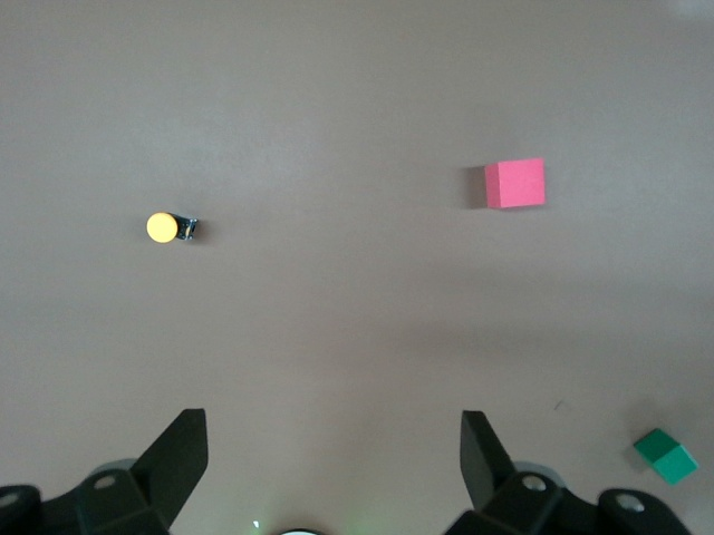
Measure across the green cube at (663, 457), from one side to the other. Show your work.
True size ≈ 5.0 cm
Opposite edges: (653, 466), (680, 444)
Apparent size = √((680 − 653)² + (466 − 444)²) = 35 px
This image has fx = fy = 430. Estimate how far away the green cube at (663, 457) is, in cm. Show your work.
Distance from the camera = focal length × true size ÷ apparent size = 430 × 5.0 ÷ 35 = 61.4 cm
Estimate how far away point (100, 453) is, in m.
0.684
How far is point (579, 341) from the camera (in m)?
0.656
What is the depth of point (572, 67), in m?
0.594
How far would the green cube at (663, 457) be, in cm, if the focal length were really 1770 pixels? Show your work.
Distance from the camera = focal length × true size ÷ apparent size = 1770 × 5.0 ÷ 35 = 252.9 cm
